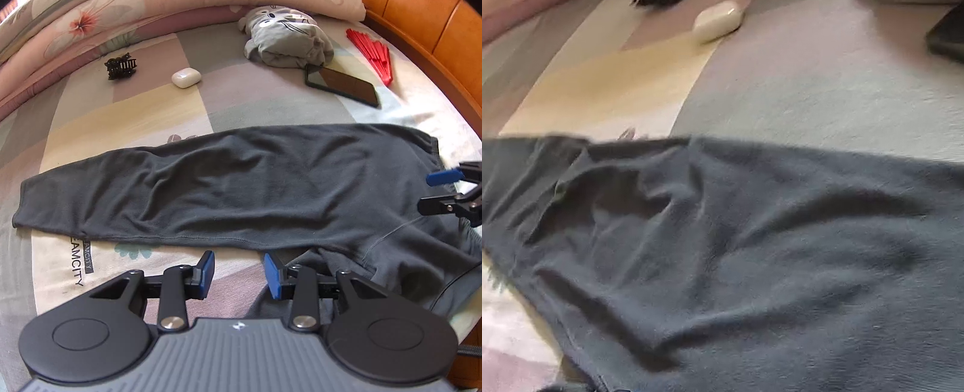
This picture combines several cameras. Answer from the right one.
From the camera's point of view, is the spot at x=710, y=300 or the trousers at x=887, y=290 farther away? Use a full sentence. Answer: From the camera's viewpoint, the farther of the trousers at x=887, y=290 and the spot at x=710, y=300 is the spot at x=710, y=300.
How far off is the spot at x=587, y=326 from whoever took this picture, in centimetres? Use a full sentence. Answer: The camera sees the spot at x=587, y=326 at a depth of 31.7 centimetres.
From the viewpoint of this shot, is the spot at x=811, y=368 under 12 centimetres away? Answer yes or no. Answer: no
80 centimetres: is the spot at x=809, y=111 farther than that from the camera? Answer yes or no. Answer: no
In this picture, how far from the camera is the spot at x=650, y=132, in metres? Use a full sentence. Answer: Relative to the camera, the spot at x=650, y=132 sits at a depth of 0.431 metres.
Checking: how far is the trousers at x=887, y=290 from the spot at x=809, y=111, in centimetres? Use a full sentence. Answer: The spot at x=809, y=111 lies at a distance from the trousers at x=887, y=290 of about 15.6 centimetres.
